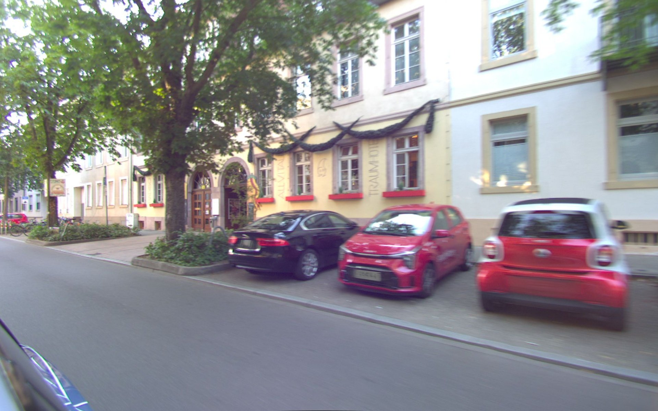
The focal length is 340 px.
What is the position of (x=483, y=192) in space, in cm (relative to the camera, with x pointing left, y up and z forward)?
(-469, 34, 1005)

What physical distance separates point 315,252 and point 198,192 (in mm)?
14687

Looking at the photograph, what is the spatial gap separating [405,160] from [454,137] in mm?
1733

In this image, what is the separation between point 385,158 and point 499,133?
12.0ft

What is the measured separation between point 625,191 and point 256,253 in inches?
341

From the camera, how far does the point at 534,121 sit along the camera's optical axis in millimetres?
9265

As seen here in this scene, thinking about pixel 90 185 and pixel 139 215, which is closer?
pixel 139 215

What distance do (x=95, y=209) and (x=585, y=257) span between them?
113 ft

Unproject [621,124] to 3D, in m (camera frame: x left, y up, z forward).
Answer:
(-7.23, 1.89, 8.32)

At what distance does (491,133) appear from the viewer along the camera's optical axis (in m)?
10.1

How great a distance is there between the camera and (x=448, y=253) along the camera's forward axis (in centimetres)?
621

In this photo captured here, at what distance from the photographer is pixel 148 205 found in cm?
2322

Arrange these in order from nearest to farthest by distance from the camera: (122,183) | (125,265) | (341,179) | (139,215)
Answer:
(125,265), (341,179), (139,215), (122,183)

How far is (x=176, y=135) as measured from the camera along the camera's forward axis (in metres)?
8.62

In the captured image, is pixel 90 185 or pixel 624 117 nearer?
pixel 624 117

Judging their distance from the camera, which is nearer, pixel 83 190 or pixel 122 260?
pixel 122 260

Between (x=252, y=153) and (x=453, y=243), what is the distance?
12.0 m

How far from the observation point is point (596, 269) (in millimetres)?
3924

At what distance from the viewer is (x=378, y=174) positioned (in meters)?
12.2

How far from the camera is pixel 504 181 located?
9876mm

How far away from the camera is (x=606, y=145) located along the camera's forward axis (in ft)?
27.3

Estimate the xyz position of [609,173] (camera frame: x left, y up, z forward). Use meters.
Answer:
(-6.93, 0.72, 8.29)

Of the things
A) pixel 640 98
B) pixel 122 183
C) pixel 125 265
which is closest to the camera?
pixel 640 98
